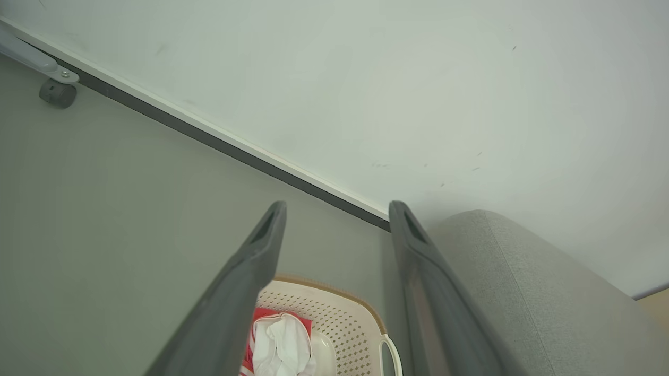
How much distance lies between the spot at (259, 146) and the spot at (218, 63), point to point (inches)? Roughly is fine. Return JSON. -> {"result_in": 8}
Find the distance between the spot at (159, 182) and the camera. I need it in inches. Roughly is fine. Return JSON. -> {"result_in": 22}
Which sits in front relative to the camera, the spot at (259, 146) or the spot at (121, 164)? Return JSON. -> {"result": "spot at (121, 164)"}
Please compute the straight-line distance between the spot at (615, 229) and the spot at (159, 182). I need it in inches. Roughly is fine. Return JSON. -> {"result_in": 55}
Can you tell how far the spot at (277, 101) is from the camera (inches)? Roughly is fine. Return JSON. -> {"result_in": 24}
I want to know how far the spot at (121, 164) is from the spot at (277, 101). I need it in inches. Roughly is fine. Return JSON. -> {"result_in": 14}
